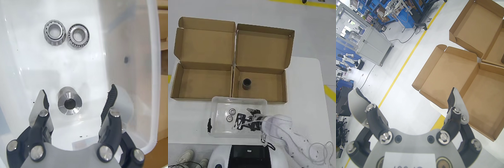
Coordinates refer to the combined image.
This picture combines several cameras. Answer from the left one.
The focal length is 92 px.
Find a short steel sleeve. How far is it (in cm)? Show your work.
Location: (69, 103)
Opposite edges: (58, 100), (81, 100)
Size in pixels = 81 − 58 = 23 px
Real size ≈ 3.6 cm
Distance = focal length × real size ÷ size in pixels = 92 × 3.6 ÷ 23 = 14.4 cm
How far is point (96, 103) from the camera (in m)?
0.20
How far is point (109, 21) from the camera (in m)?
0.15
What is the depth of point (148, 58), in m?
0.10
